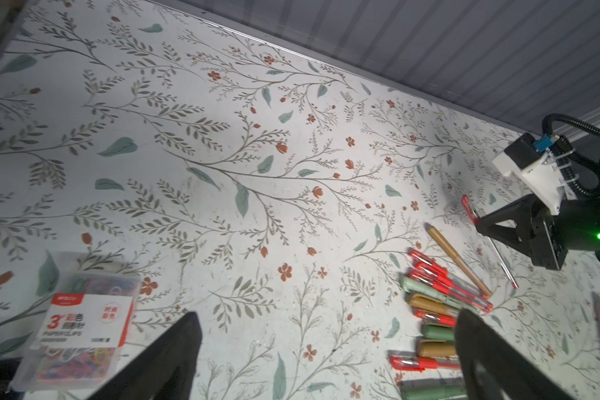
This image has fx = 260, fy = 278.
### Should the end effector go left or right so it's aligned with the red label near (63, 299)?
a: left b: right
a: left

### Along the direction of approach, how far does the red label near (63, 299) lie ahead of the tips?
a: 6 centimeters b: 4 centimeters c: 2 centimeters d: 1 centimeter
a: 6 centimeters

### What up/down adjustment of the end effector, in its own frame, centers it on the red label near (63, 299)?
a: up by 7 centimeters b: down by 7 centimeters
b: down by 7 centimeters

